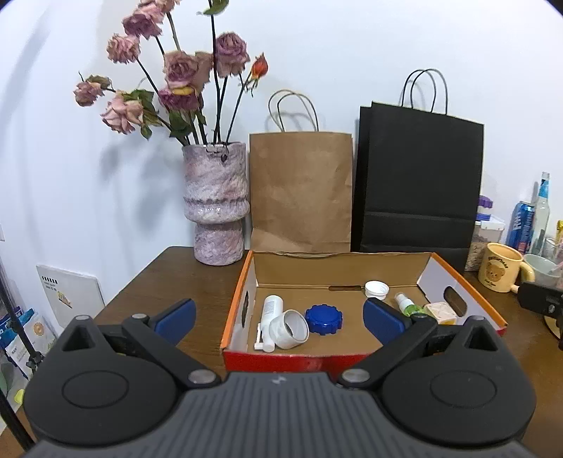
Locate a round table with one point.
Not in the image.

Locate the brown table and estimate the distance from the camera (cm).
(x=158, y=278), 46.4cm

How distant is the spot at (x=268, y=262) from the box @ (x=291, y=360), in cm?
Around 23.0cm.

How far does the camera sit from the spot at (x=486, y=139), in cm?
Around 47.4cm.

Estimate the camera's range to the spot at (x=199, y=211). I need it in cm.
Around 46.8cm.

